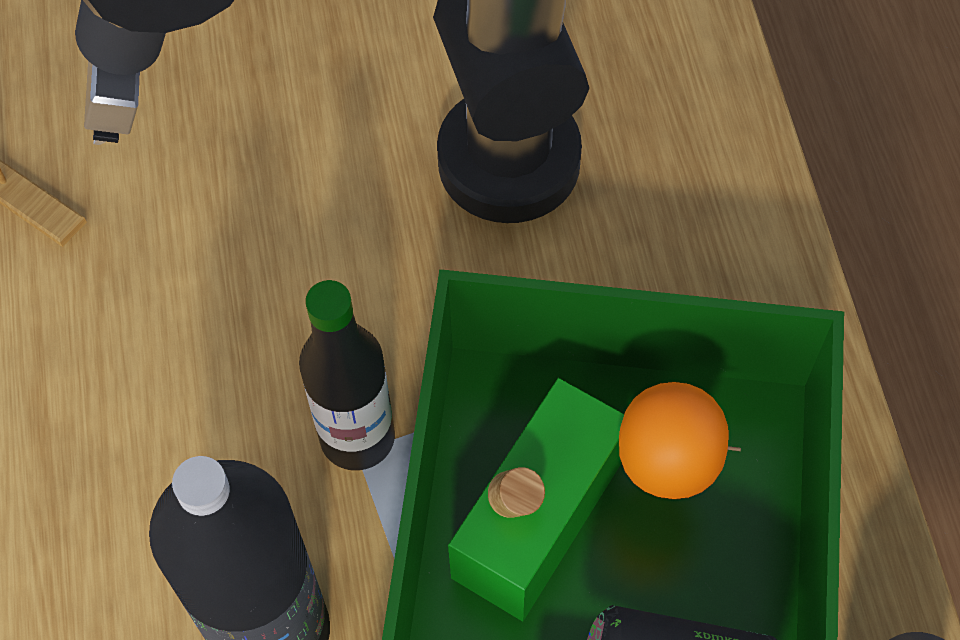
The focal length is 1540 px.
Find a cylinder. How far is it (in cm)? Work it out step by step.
Position in the image: (516, 492)
Edge pixels: (488, 499), (543, 486)
Size in the image = sqrt((543 - 488)^2 + (499 - 486)^2) = 57 px
True size: about 4.0 cm
Distance = focal length * true size / size in the image = 1540 * 4.0 / 57 = 108.1 cm
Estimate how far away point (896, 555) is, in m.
1.17
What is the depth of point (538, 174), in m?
1.28
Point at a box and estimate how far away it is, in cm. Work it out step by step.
Position in the image: (572, 487)
Edge pixels: (478, 594), (599, 400)
Size in the image = sqrt((599 - 478)^2 + (594 - 400)^2) = 229 px
True size: about 16.9 cm
Distance = focal length * true size / size in the image = 1540 * 16.9 / 229 = 113.7 cm
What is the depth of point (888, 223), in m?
2.23
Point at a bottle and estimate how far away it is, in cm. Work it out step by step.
Position in the image: (236, 554)
Edge pixels: (168, 580), (300, 534)
Size in the image = sqrt((300 - 168)^2 + (580 - 534)^2) = 140 px
True size: about 8.4 cm
Distance = focal length * true size / size in the image = 1540 * 8.4 / 140 = 92.4 cm
